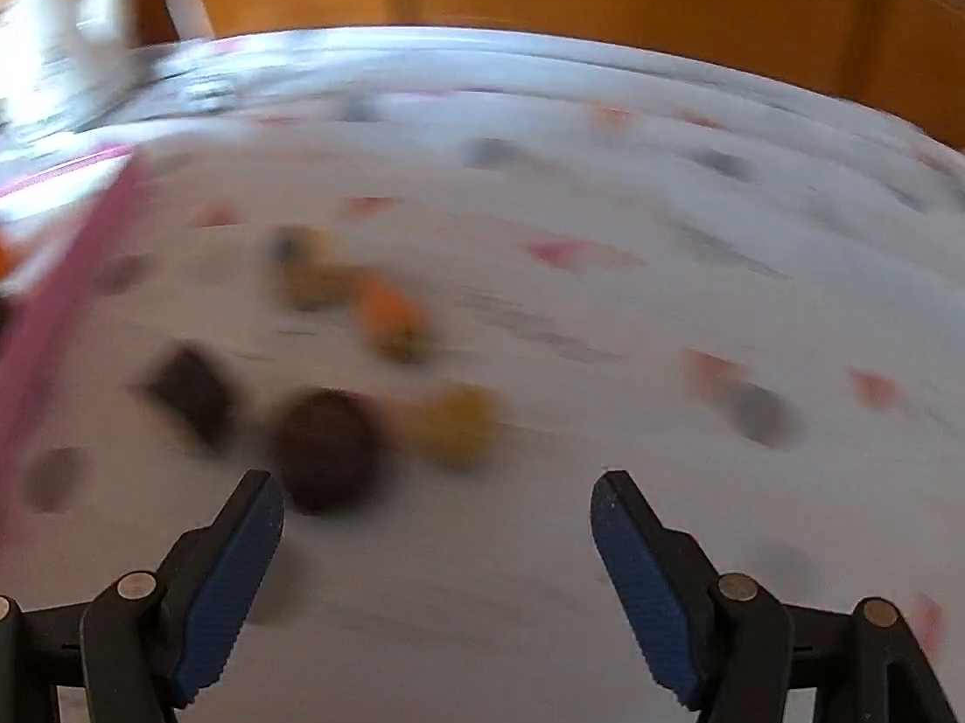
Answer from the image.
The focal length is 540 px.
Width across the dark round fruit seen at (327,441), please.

The true width of the dark round fruit seen at (327,441) is 4 centimeters.

